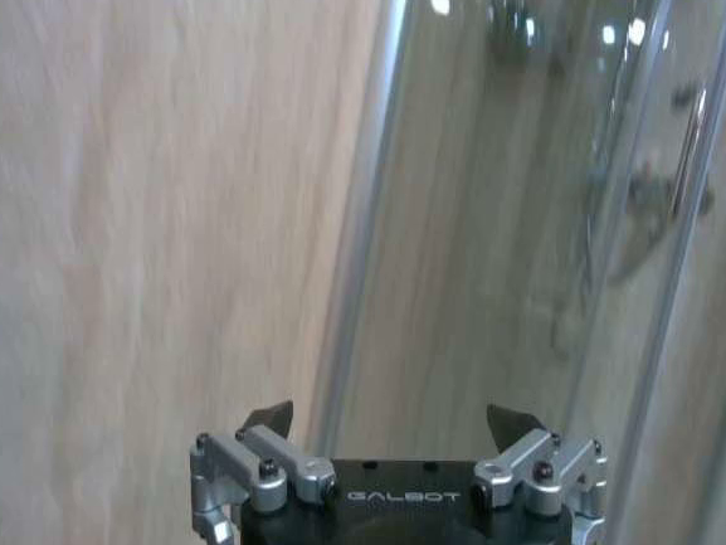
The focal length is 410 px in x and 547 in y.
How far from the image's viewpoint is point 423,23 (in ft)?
2.17

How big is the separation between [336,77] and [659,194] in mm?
451

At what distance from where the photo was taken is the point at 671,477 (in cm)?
114.5

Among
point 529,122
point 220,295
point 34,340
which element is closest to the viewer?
point 34,340

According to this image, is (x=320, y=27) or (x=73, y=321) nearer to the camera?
(x=73, y=321)

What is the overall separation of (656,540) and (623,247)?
3.289 ft

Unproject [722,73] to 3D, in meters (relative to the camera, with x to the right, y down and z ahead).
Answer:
(0.462, -0.191, 0.516)

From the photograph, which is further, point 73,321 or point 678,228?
point 678,228

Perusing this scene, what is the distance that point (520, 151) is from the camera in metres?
0.60

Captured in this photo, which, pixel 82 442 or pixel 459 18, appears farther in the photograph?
pixel 459 18

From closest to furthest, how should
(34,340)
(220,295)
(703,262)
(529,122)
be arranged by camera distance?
(34,340) → (220,295) → (529,122) → (703,262)

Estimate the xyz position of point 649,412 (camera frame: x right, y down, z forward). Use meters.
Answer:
(0.390, 0.142, 0.543)

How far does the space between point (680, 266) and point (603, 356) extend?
131 millimetres

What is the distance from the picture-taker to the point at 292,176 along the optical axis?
54.6cm

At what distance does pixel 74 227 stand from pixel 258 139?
20.7 cm

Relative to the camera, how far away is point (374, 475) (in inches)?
5.22

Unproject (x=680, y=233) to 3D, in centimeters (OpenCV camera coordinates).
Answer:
(41.7, -3.8, 52.7)

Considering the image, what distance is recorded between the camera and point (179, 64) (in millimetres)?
375

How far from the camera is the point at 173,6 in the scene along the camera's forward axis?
359 millimetres

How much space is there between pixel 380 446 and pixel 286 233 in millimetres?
314

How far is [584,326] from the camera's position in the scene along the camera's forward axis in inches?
21.84

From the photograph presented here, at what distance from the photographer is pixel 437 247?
25.44 inches

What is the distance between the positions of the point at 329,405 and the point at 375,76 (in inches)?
16.40
